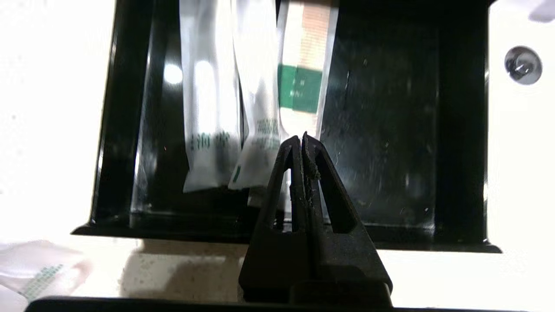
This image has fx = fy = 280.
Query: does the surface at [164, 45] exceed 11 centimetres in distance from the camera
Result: Yes
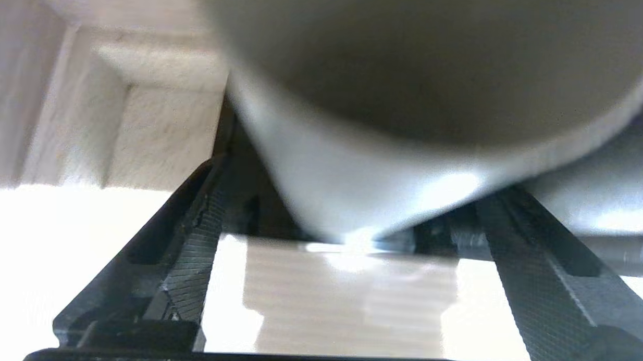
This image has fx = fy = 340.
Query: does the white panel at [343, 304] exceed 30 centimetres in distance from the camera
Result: No
